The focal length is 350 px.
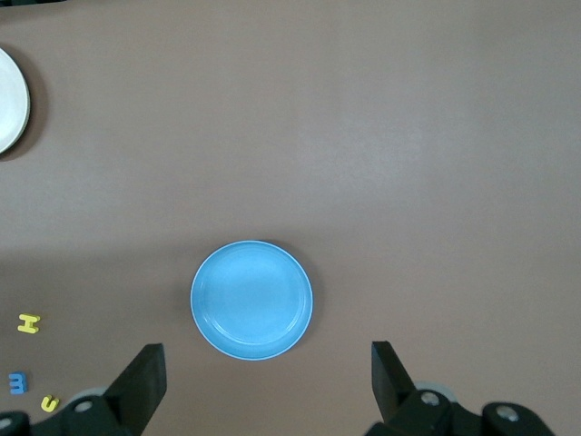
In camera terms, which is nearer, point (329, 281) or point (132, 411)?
point (132, 411)

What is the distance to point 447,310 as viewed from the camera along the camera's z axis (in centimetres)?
57.3

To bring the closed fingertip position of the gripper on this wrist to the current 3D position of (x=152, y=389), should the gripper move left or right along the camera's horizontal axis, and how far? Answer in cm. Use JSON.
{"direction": "left", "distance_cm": 4.3}

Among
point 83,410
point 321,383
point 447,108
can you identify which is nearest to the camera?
point 83,410

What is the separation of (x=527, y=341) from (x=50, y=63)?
2.992 feet

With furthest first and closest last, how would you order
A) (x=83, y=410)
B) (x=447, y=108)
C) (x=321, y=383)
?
(x=321, y=383)
(x=447, y=108)
(x=83, y=410)

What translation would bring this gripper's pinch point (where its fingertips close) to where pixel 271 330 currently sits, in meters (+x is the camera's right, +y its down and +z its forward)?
(-0.024, 0.124, 0.420)

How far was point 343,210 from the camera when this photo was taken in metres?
0.571

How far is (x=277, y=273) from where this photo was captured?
1.891ft

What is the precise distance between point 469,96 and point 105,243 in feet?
2.110

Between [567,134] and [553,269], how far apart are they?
213mm

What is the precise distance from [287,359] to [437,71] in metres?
0.527

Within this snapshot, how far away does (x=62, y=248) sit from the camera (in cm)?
60.0

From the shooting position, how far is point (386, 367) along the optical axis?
12.5 centimetres

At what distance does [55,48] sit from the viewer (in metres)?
0.575

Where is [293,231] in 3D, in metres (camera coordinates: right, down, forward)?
(0.002, 0.019, 0.577)

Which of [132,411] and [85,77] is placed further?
[85,77]

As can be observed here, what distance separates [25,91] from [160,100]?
0.706 ft

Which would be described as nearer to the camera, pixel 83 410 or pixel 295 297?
pixel 83 410

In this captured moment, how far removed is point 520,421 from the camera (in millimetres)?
91

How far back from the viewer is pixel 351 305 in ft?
1.905

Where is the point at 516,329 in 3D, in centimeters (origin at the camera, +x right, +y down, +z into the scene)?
(36.7, 18.0, 56.9)

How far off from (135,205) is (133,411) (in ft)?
1.711

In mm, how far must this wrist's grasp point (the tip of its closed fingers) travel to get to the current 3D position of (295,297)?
419

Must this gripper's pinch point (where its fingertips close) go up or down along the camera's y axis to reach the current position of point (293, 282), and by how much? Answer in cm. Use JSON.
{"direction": "down", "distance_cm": 4.2}

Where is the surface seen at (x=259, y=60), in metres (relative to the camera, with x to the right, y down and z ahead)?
(-0.054, -0.255, 0.561)

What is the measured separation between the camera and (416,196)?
1.847ft
